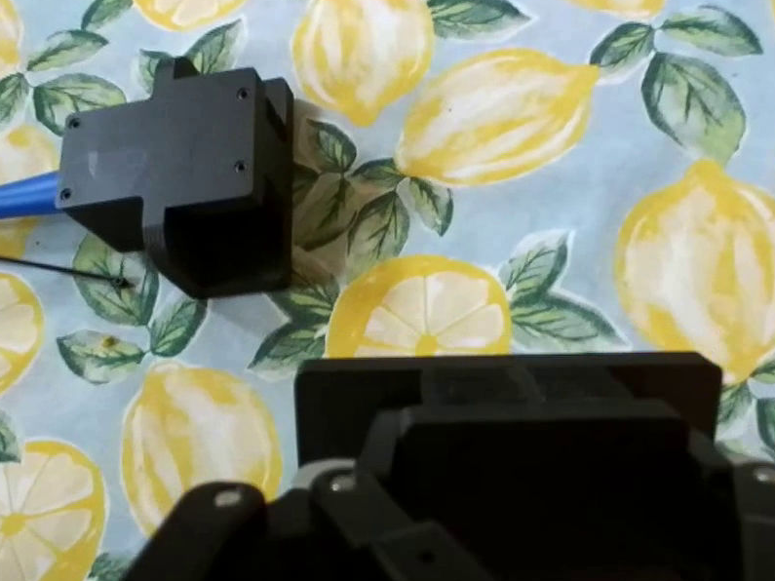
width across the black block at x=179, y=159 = 9.6 cm
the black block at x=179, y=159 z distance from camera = 28.7 cm
